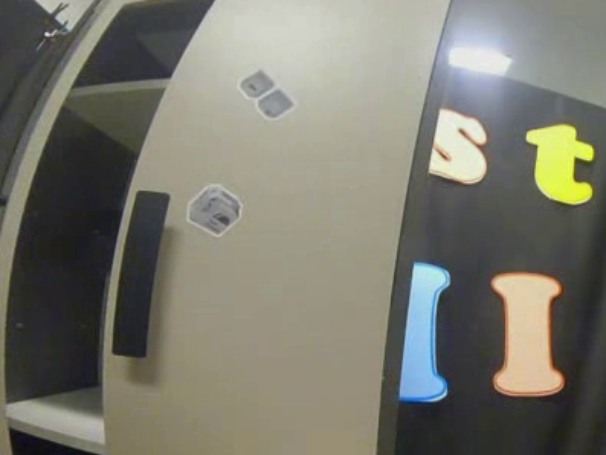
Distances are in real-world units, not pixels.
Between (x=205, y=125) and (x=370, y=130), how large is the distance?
5.94 inches

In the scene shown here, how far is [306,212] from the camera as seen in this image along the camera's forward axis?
1.394 ft

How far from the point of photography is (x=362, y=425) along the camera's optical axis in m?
0.39

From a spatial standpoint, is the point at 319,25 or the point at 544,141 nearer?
the point at 319,25

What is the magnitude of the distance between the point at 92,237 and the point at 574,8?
1.62 m

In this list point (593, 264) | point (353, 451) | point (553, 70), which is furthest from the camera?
point (553, 70)

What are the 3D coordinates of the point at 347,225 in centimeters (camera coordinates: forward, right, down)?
(42.3, 3.8, -0.2)

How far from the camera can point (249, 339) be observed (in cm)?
40.4

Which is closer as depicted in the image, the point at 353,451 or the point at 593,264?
the point at 353,451

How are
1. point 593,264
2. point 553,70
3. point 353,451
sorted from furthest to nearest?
point 553,70, point 593,264, point 353,451

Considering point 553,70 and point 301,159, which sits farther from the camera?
point 553,70

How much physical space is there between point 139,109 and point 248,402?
46.3 cm

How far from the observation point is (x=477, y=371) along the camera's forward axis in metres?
0.92

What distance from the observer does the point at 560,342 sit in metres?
0.92

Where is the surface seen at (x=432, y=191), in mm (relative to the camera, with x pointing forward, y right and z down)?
(1074, 286, -94)

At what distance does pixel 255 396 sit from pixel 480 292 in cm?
71.6

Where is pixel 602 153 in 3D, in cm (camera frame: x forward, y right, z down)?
(110.7, 75.5, -25.8)

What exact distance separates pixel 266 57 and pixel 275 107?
0.217 ft

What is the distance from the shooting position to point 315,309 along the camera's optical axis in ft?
1.34

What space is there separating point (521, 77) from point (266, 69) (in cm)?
113.0

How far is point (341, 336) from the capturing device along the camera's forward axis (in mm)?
403

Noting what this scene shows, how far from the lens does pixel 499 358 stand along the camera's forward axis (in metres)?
0.92

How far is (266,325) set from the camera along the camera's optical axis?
0.41 meters
